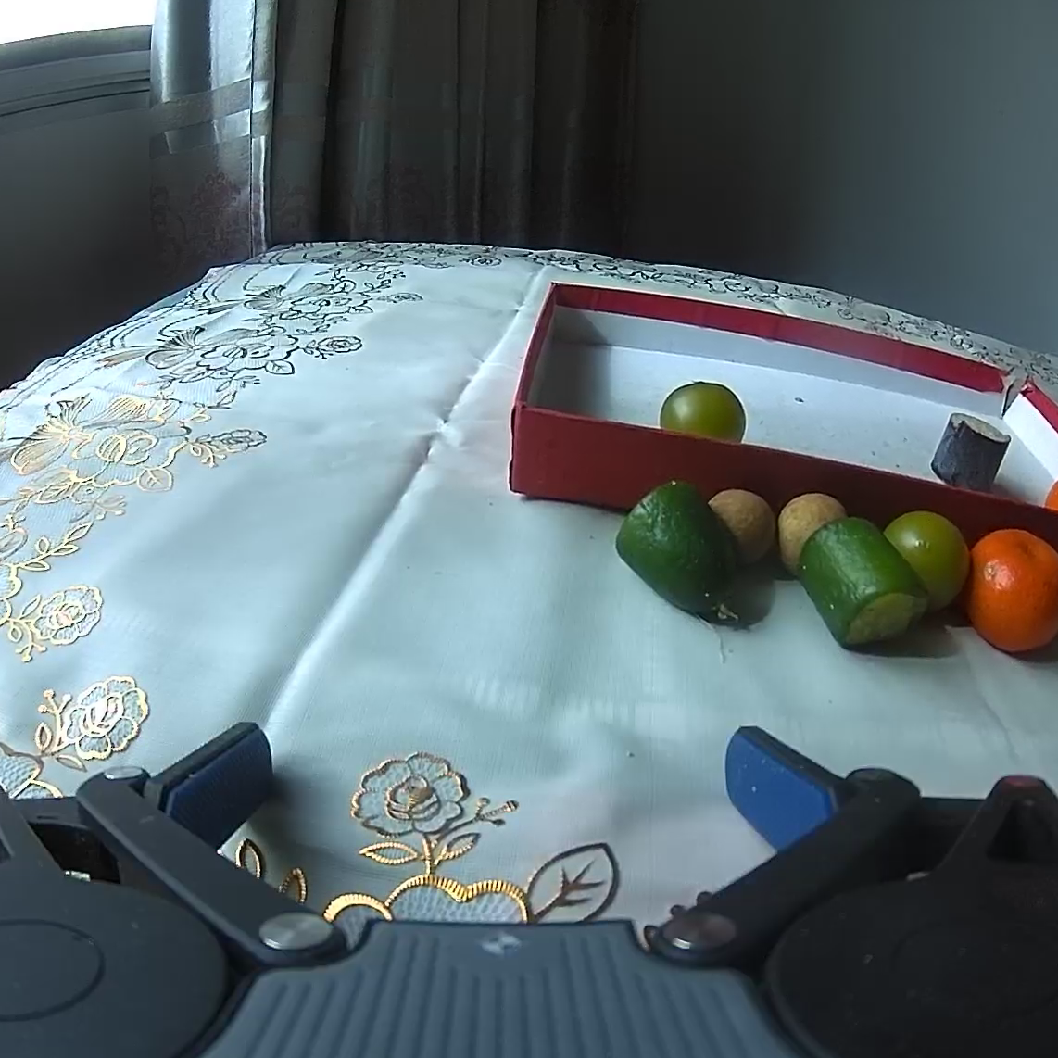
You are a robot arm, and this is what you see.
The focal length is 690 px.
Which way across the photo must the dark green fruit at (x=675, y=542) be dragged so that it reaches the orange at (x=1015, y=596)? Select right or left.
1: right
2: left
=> 1
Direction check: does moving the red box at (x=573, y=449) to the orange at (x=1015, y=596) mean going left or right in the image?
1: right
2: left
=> 1
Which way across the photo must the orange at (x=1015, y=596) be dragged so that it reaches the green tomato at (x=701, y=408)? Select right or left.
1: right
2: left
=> 2
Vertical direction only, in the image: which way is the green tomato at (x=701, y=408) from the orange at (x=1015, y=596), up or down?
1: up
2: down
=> 1
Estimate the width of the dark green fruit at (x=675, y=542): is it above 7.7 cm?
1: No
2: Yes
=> 1
